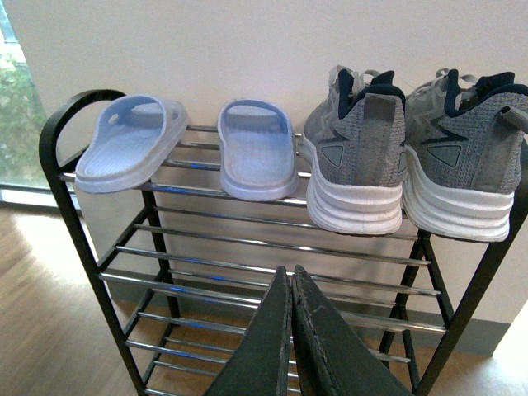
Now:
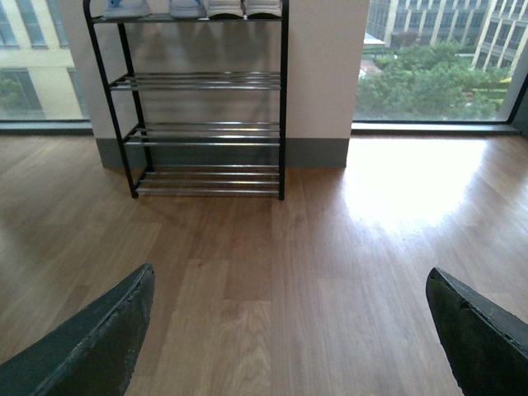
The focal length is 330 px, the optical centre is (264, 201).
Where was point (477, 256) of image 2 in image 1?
hidden
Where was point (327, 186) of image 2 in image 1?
hidden
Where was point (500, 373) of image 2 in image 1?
on the gripper
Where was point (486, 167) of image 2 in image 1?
hidden
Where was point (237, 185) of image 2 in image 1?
hidden
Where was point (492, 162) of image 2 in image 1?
hidden
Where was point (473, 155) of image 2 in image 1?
hidden
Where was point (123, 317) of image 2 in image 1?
on the gripper
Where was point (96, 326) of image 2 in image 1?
on the gripper
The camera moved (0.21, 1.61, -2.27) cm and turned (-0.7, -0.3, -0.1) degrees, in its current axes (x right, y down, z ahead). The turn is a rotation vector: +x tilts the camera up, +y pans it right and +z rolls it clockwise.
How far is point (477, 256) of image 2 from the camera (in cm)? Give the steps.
In image 1: hidden, so can't triangulate
Estimated depth: about 84.6 cm
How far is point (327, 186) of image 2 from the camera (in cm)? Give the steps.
In image 1: hidden, so can't triangulate
Estimated depth: about 116.1 cm
